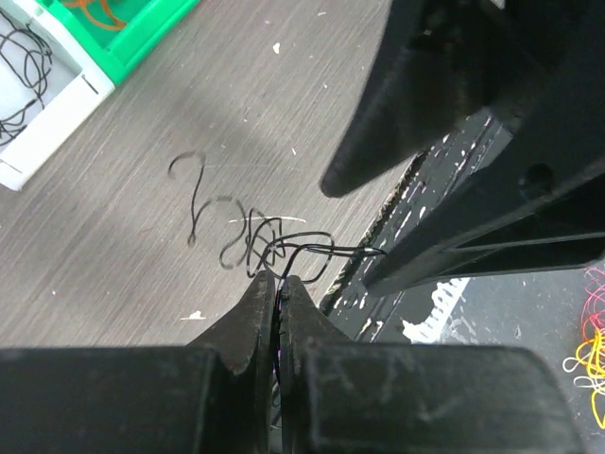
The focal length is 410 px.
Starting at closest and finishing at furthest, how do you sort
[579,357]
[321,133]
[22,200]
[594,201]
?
[594,201] → [22,200] → [321,133] → [579,357]

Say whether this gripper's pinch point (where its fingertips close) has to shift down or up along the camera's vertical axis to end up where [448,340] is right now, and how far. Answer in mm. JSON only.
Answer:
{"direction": "down", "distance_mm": 111}

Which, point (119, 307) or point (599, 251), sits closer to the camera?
point (599, 251)

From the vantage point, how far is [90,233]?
0.360 metres

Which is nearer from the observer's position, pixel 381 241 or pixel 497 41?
pixel 497 41

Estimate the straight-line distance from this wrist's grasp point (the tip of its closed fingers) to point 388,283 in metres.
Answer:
0.042

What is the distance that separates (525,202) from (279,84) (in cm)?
35.0

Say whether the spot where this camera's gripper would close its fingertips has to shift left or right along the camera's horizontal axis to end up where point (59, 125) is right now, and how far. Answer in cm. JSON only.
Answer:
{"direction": "left", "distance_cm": 18.8}

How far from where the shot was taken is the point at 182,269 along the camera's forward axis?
38.6cm

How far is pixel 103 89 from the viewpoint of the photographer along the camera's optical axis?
1.095 feet

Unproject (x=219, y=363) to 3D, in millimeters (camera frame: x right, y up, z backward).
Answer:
(-9, -14, -41)

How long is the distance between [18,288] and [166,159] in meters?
0.173

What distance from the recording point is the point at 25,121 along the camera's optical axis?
339mm

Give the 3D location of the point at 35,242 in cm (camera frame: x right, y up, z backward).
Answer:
(-23.6, -1.4, -34.6)

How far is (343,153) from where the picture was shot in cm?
17.0

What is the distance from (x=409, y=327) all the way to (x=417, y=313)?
0.018 meters

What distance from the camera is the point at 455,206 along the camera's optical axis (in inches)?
4.93

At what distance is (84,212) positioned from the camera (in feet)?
1.177

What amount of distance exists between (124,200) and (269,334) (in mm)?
319

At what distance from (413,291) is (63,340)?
355mm

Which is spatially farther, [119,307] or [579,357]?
[579,357]

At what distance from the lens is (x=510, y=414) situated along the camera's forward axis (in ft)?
0.105

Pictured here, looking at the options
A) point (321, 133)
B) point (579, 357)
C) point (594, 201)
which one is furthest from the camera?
point (579, 357)

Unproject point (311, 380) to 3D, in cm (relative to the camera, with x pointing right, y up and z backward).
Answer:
(0.1, -1.4, -3.8)

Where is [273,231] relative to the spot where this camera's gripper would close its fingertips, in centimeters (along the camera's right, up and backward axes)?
(-1.9, 1.4, -26.5)

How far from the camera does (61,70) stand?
347 millimetres

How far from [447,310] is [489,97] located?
1.158ft
